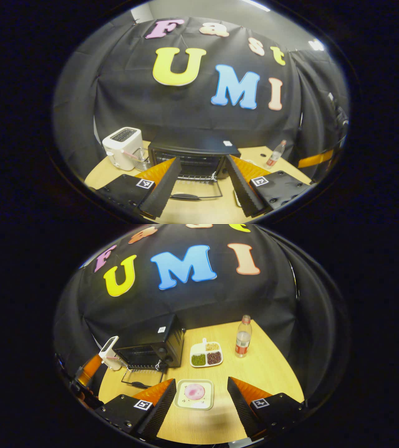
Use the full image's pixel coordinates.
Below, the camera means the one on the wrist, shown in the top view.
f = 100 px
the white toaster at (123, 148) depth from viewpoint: 298 millimetres.
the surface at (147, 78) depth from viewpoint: 551 millimetres.
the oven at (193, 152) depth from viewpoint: 310 millimetres.
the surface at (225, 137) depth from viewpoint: 490 millimetres.
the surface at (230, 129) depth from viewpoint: 693 millimetres.
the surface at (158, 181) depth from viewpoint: 74 millimetres.
